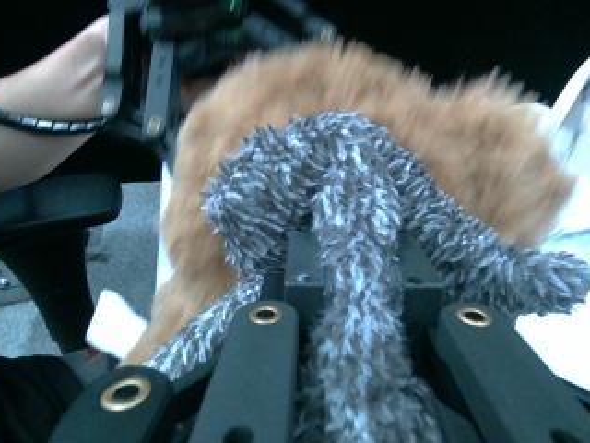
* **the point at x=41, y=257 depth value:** 47.3 cm.
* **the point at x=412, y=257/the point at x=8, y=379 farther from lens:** The point at x=8, y=379.
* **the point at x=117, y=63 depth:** 17.5 cm.
